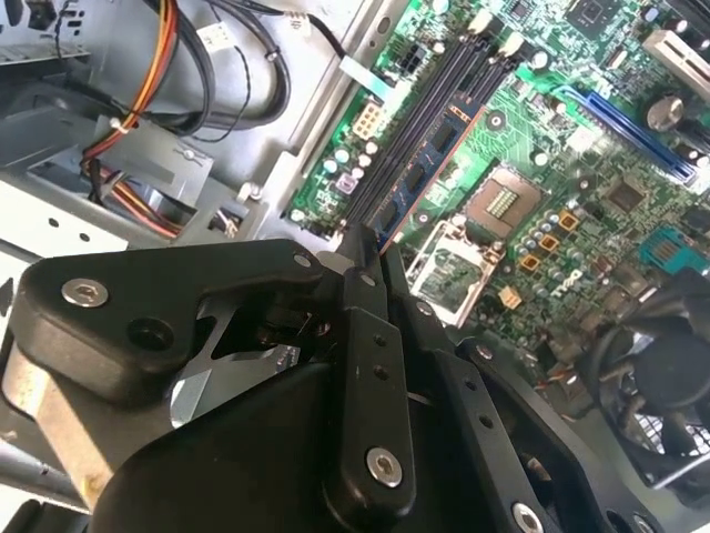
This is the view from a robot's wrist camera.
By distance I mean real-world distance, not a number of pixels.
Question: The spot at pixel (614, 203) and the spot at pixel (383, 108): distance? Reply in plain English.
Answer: Measured in 3D, the distance from the spot at pixel (614, 203) to the spot at pixel (383, 108) is 0.167 m.

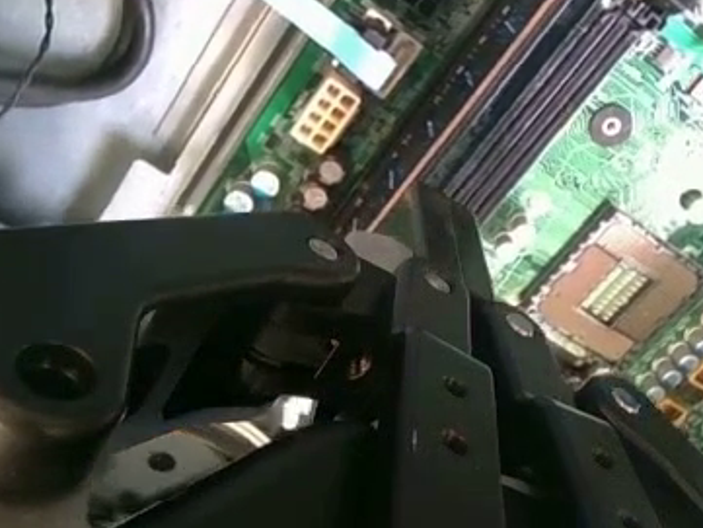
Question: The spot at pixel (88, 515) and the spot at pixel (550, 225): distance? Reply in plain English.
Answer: Measured in 3D, the distance from the spot at pixel (88, 515) to the spot at pixel (550, 225) is 0.175 m.

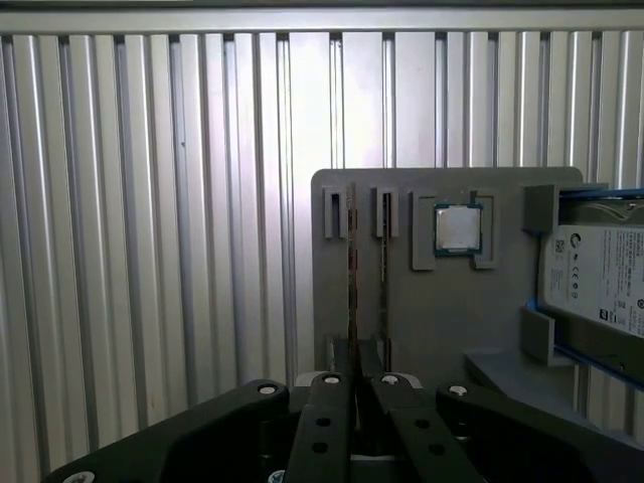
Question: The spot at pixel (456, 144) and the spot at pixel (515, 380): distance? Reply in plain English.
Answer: Measured in 3D, the distance from the spot at pixel (456, 144) to the spot at pixel (515, 380) is 0.175 m.

